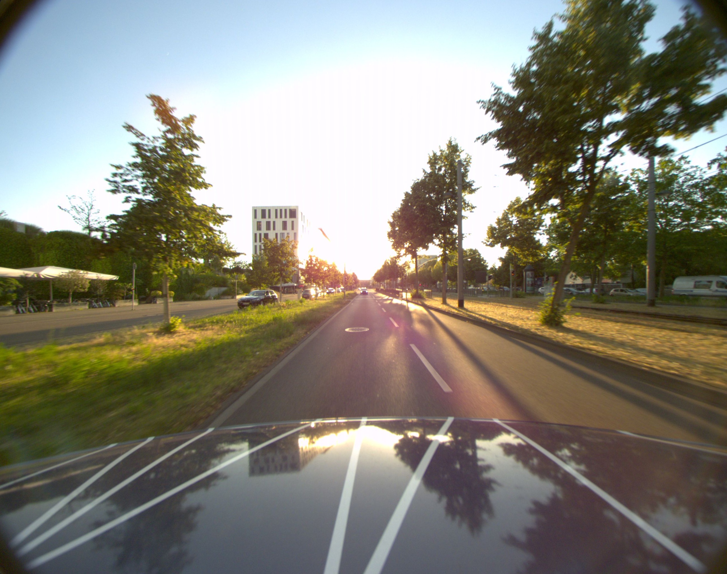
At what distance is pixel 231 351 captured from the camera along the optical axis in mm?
6290

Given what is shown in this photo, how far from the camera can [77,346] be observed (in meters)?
7.33

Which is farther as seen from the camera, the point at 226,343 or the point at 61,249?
the point at 61,249

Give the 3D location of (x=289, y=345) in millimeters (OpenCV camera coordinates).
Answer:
(-2062, 1529, 6974)

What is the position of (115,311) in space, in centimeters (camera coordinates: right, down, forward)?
(-1732, 147, 1770)

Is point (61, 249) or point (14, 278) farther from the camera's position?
point (61, 249)

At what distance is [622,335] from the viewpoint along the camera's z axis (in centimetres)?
748

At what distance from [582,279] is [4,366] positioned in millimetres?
85982

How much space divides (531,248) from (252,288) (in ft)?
128

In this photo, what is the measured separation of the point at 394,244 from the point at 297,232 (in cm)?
5114

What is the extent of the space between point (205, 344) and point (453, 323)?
29.7 feet

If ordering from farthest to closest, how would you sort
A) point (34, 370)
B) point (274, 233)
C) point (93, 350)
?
point (274, 233) → point (93, 350) → point (34, 370)

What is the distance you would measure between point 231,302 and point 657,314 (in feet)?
109

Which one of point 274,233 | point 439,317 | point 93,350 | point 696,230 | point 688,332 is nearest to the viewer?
point 93,350

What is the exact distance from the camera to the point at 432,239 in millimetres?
16637

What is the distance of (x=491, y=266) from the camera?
5830 cm

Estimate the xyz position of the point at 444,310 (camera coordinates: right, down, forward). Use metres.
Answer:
(4.57, 1.21, 14.62)

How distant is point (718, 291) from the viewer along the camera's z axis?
76.0ft

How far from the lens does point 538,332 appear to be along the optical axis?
7453mm

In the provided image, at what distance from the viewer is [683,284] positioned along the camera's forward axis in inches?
1021

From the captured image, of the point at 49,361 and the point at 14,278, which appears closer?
the point at 49,361

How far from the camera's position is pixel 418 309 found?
17.7 m

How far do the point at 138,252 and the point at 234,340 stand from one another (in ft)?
11.0
